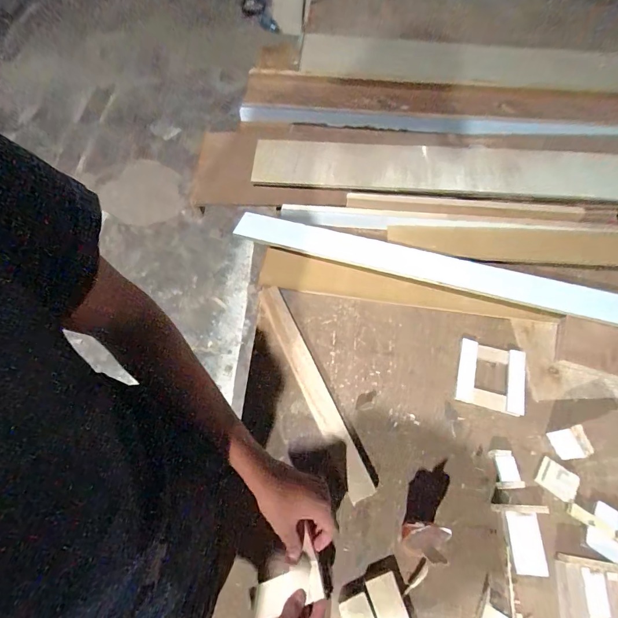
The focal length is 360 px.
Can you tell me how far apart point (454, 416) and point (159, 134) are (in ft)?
6.951

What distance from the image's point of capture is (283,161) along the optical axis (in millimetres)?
842

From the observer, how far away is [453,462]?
1.917 ft

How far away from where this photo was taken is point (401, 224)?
0.774 meters

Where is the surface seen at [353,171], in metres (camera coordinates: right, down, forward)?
(0.105, -0.322, 0.844)

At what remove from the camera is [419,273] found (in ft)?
2.347

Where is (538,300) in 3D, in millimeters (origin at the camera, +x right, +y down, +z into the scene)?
(427, -16, 669)

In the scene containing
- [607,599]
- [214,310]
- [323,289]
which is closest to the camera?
[607,599]

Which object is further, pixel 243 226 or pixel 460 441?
pixel 243 226

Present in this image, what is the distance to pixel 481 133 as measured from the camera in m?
0.882

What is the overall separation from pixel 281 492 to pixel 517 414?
418 millimetres

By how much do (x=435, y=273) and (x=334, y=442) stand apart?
1.230 ft

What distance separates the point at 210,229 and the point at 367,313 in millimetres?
1192

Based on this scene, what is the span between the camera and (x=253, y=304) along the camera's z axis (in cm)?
157.0

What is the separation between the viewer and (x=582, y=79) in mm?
1238

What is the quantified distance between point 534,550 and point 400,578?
197mm

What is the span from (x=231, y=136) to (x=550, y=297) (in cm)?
76.9

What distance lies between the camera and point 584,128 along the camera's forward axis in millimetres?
837

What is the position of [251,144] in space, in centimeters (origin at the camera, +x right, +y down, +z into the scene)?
(-13.5, -38.5, 84.4)

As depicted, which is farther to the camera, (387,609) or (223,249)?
(223,249)

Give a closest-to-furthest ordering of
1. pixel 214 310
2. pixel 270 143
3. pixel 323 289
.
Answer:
pixel 323 289 < pixel 270 143 < pixel 214 310

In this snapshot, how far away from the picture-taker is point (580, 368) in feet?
2.094

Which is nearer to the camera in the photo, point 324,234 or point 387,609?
point 387,609
